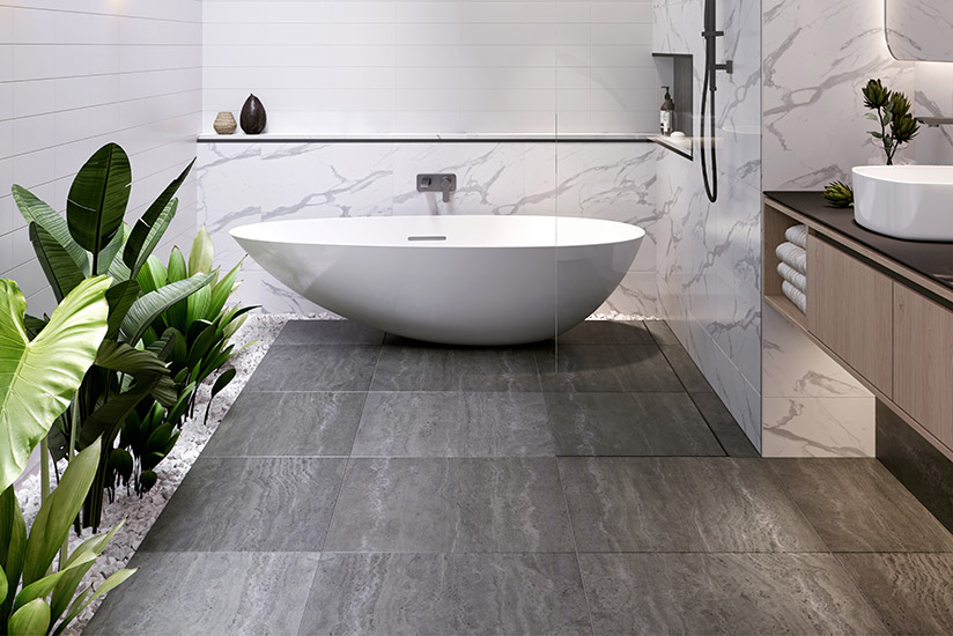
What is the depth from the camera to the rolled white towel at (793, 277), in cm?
318.9
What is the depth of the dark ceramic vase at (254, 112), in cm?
582.0
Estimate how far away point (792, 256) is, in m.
3.184
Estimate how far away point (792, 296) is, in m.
3.168
